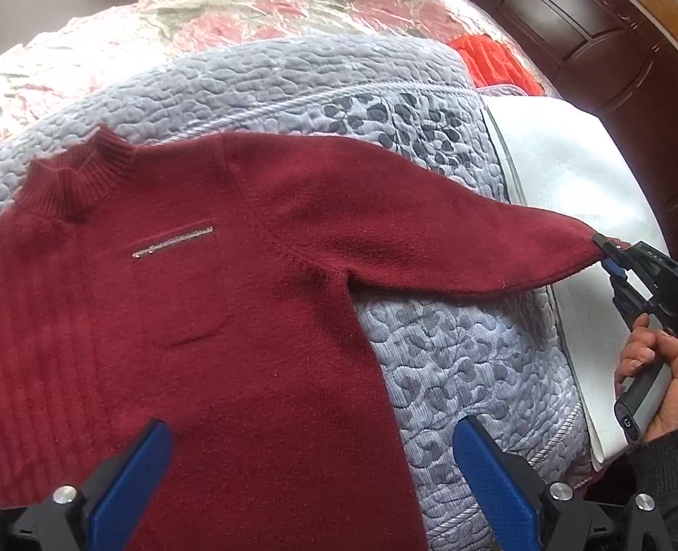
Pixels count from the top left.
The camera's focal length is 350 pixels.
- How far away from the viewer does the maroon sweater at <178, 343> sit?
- 27.3 centimeters
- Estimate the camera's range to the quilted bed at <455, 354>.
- 32.5 centimeters
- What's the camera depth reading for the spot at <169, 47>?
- 68.6 centimeters
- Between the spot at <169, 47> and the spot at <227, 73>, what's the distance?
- 58.8 centimeters
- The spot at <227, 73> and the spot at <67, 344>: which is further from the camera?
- The spot at <227, 73>
